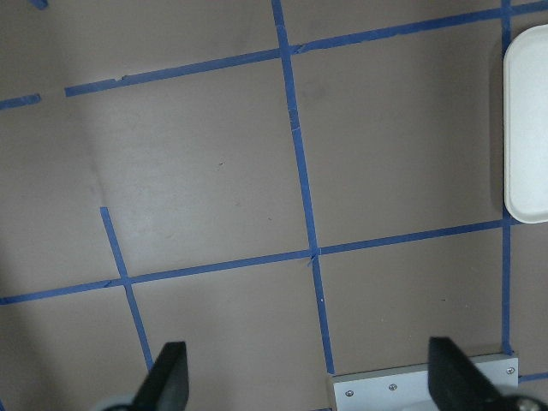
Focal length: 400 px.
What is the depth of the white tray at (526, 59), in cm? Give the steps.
Physical size ~ 21.7 cm
Edges: (526, 31), (526, 222)
Size in pixels = 222 - 31 = 191 px
Distance from the camera = focal length * physical size / size in pixels = 400 * 21.7 / 191 = 45.4 cm
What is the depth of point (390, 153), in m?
0.463
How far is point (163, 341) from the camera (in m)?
0.541
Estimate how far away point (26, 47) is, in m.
0.431
